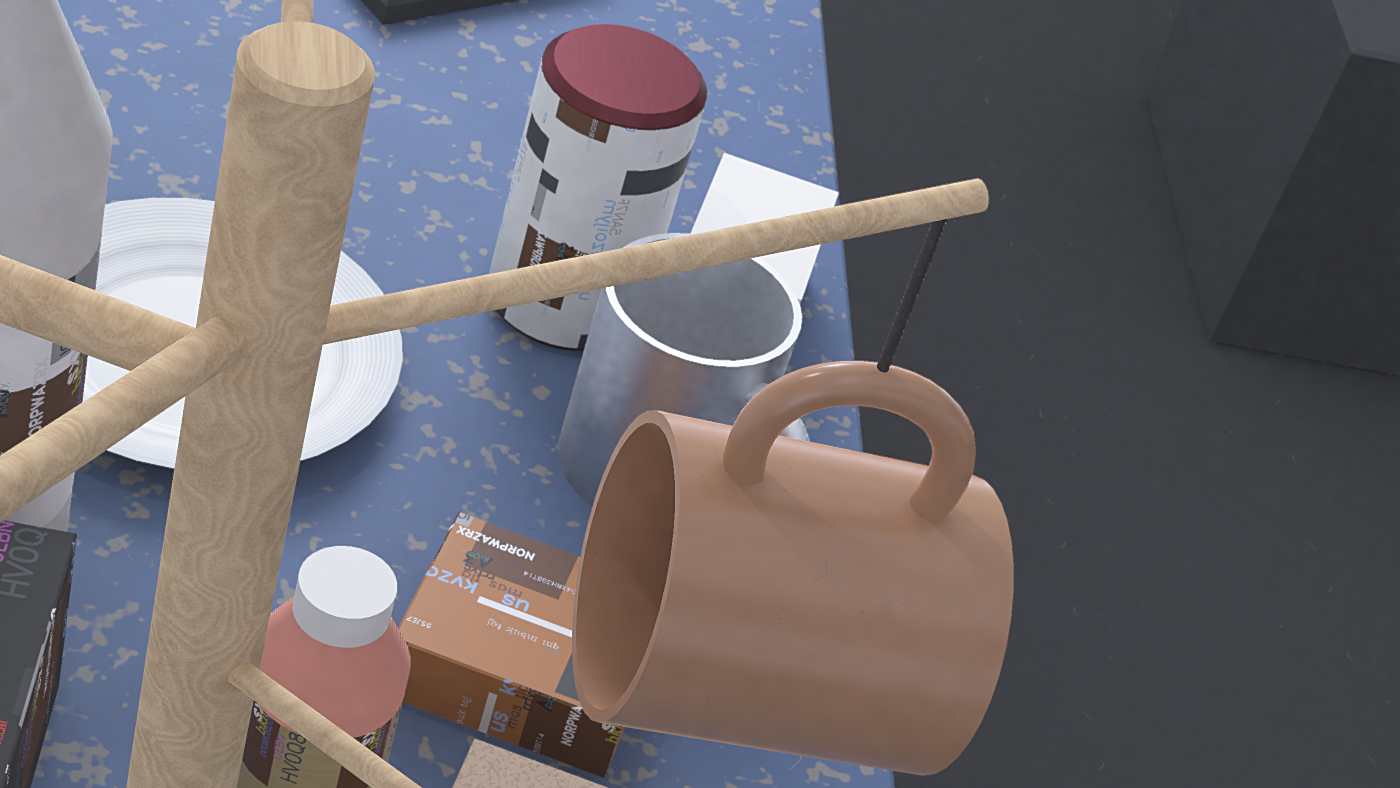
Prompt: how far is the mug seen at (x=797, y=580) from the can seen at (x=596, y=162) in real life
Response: 43.6 cm

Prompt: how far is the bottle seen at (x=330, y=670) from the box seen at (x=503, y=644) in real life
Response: 11.5 cm

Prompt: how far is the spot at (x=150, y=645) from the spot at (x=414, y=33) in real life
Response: 70.1 cm

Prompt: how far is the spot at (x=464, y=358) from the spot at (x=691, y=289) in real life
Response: 10.1 cm

